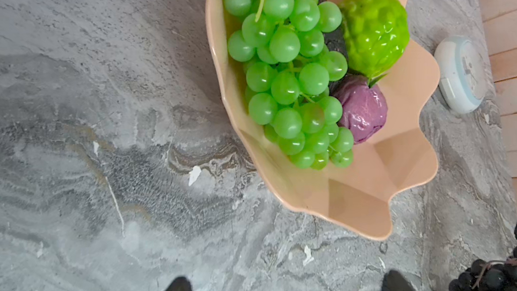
Up/down (gripper camera) from the tool axis to the bumpy lime-green ball at pixel <373, 13>:
up
fingertip-to-fruit bowl at pixel <347, 196> distance:
6.5 inches
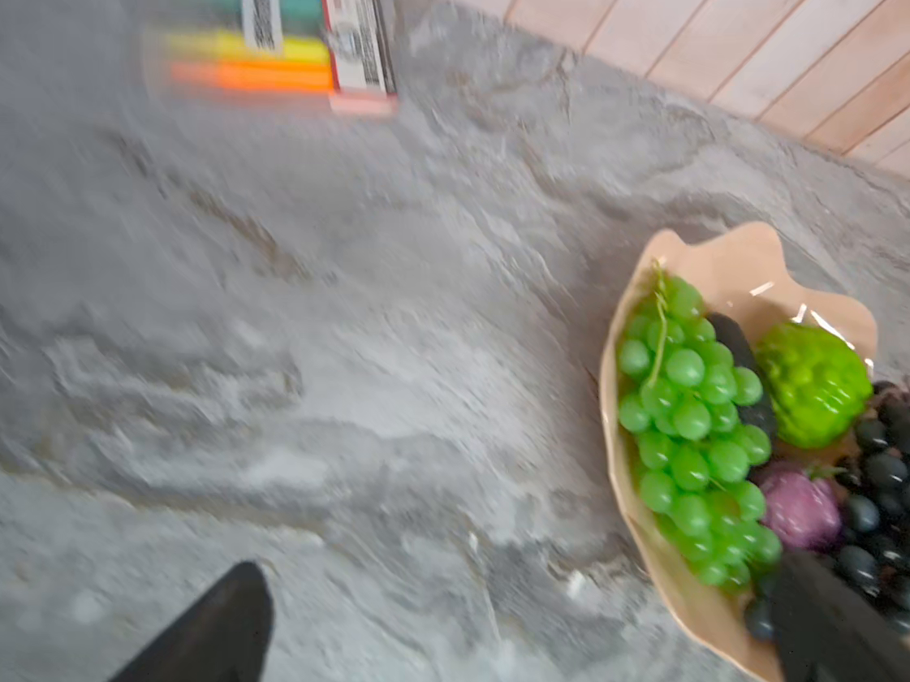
fingertip-to-fruit bowl at pixel <732, 266> distance:
11.7 inches
